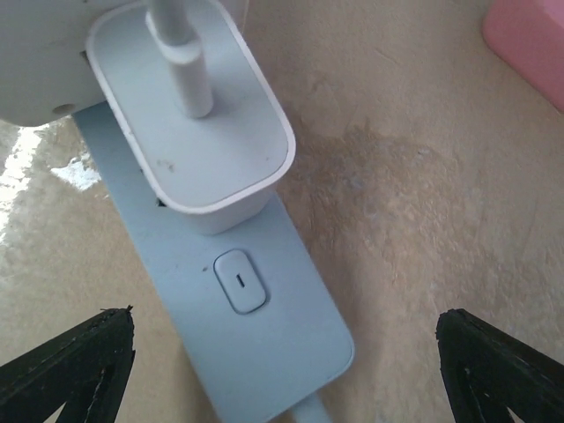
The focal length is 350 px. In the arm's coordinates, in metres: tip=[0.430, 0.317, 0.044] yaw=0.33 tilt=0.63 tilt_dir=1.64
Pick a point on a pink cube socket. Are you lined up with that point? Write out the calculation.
Pink cube socket: at (523, 30)
Going straight down, the gripper lands at: (282, 327)
Gap right in the image ≈ 0.100 m
Gap up in the image ≈ 0.113 m
Image right, in the arm's axes = (cos(yaw), sin(yaw)) = (cos(0.33), sin(0.33)) = (0.946, 0.324)
Image up, in the arm's axes = (-sin(yaw), cos(yaw)) = (-0.324, 0.946)
Move = gap right × image right + gap up × image up = 0.100 × (0.946, 0.324) + 0.113 × (-0.324, 0.946) = (0.058, 0.139) m
Target = tip + move = (0.430, 0.317) + (0.058, 0.139) = (0.488, 0.456) m
Length of the move = √(0.058² + 0.139²) = 0.151 m
Lined up (within 0.02 m)? 0.151 ≥ 0.02, so no
